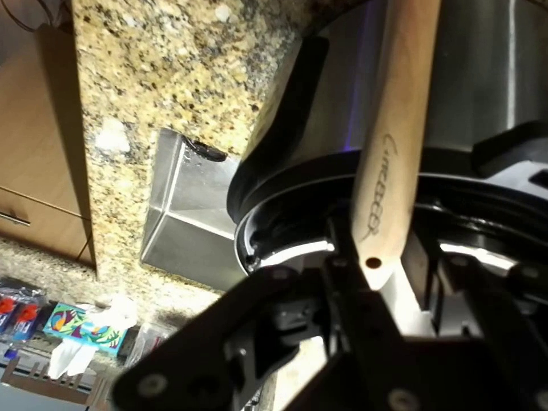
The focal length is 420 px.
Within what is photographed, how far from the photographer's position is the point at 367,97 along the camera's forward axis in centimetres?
21.7

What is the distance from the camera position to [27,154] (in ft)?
4.004

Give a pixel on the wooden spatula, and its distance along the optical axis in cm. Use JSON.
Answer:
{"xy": [397, 113], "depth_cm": 13.7}

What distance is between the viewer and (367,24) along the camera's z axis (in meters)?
0.256

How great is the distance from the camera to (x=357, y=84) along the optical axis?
0.752 feet

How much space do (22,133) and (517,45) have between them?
4.364 ft

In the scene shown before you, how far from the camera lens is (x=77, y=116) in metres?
1.328

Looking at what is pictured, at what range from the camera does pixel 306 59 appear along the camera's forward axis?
26.0 cm

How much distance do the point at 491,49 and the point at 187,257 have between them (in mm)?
862

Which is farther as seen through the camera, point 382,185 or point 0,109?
point 0,109

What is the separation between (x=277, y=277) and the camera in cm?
11.8

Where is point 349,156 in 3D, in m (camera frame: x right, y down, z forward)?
(0.035, -0.023, 0.191)

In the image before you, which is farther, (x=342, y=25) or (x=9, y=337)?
(x=9, y=337)

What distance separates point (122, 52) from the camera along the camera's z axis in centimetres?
42.5

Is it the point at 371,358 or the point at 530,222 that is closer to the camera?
the point at 371,358

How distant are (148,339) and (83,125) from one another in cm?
94.8

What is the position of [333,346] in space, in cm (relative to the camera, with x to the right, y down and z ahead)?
(1.5, 3.5, 10.3)

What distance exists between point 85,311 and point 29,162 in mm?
480
